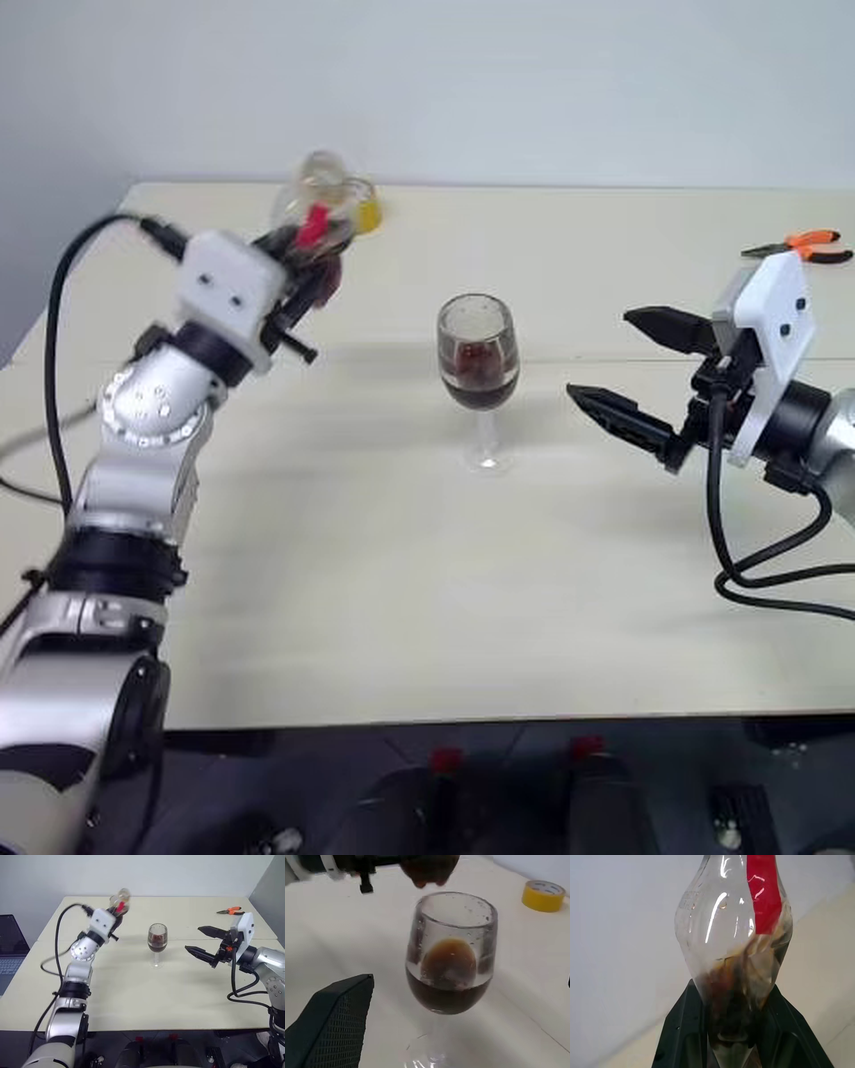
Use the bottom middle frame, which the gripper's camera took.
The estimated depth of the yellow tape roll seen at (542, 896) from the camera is 59.2 centimeters.
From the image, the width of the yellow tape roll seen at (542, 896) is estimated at 8.2 centimeters.
